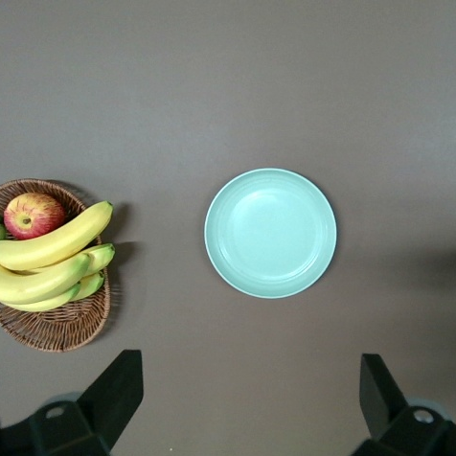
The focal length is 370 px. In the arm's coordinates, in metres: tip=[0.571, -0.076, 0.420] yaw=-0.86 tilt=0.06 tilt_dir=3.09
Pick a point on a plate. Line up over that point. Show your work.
Plate: pixel (270, 222)
Going straight down, the gripper lands at: (279, 238)
Offset right in the picture ~ -0.014 m
Offset up in the picture ~ 0.025 m
Picture right, in the arm's axes = (cos(yaw), sin(yaw)) = (cos(-0.86), sin(-0.86)) = (0.652, -0.758)
Picture up, in the arm's axes = (-sin(yaw), cos(yaw)) = (0.758, 0.652)
Move = offset right * picture right + offset up * picture up = -0.014 * (0.652, -0.758) + 0.025 * (0.758, 0.652) = (0.010, 0.027) m
Target = tip + move = (0.571, -0.076) + (0.010, 0.027) = (0.581, -0.049) m
Length of the move = sqrt(0.010**2 + 0.027**2) = 0.029 m
Lined up before the move (within 0.02 m)? 0.029 >= 0.02, so no
